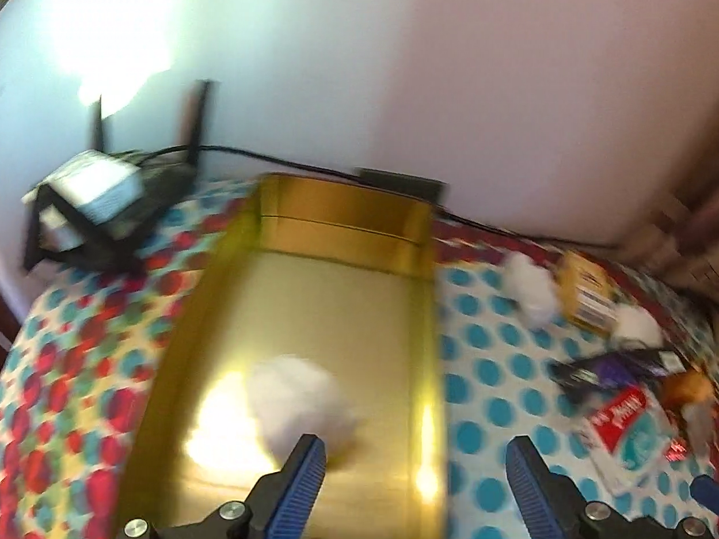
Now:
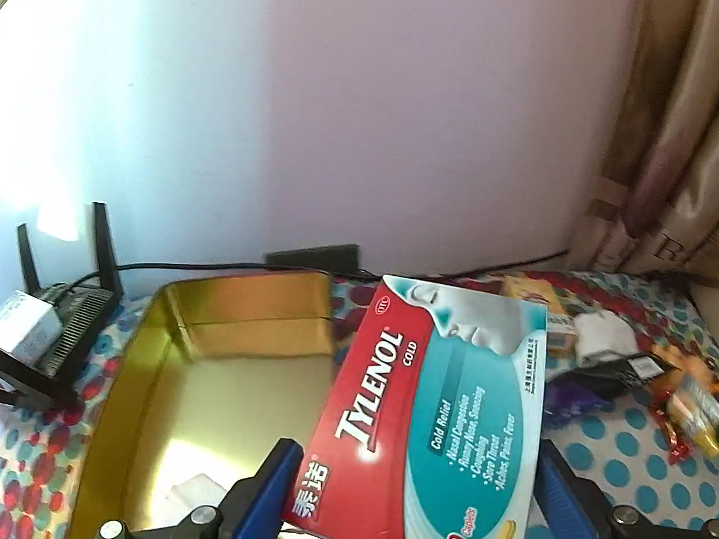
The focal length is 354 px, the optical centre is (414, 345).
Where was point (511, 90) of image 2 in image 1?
[620, 96]
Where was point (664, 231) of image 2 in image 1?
[708, 258]
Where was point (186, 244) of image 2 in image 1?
[283, 140]
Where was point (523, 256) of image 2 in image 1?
[582, 238]
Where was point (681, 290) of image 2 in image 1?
[705, 314]
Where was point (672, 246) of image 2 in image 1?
[710, 273]
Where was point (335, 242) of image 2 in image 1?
[425, 175]
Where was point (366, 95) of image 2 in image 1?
[496, 58]
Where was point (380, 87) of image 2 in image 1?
[511, 55]
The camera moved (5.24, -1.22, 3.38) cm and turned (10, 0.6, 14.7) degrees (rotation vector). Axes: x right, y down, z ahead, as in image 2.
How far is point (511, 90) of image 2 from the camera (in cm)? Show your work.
Same point in image 1: (620, 96)
Lens distortion: too large to triangulate
Depth: about 27.6 cm
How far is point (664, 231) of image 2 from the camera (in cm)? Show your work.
Same point in image 1: (708, 258)
Lens distortion: too large to triangulate
Depth: about 36.0 cm
